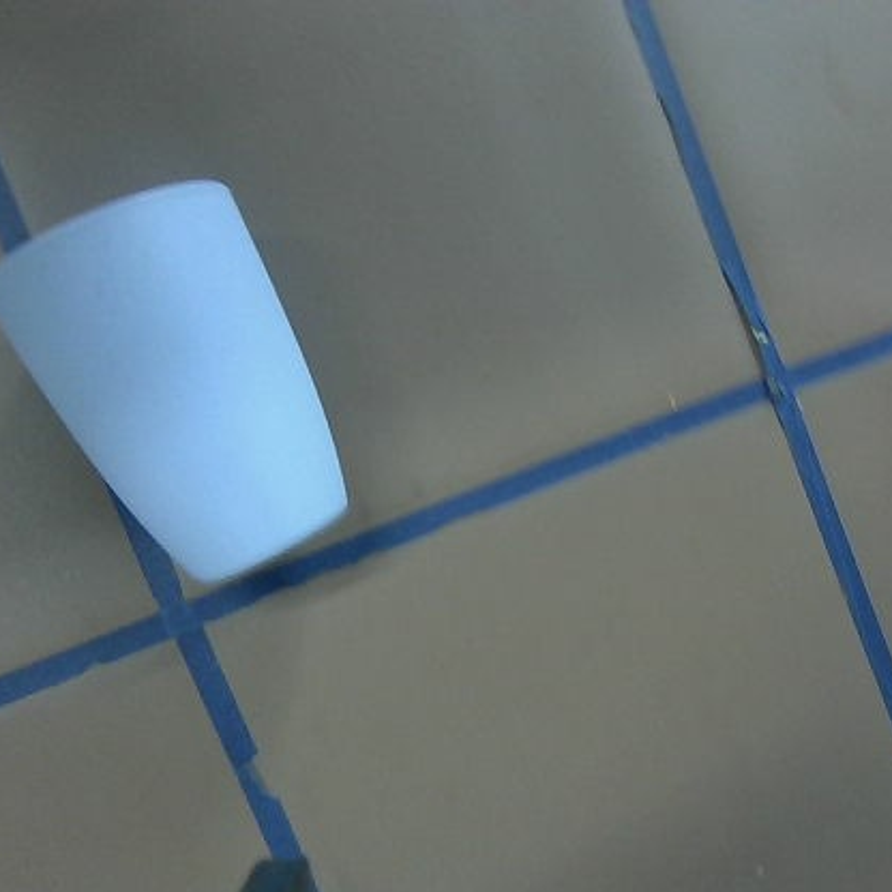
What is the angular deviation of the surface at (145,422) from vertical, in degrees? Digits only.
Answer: 60
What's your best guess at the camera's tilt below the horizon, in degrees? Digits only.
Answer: 81
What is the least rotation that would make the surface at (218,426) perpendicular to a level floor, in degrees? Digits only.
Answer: 80
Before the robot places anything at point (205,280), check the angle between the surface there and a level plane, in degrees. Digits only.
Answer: 26
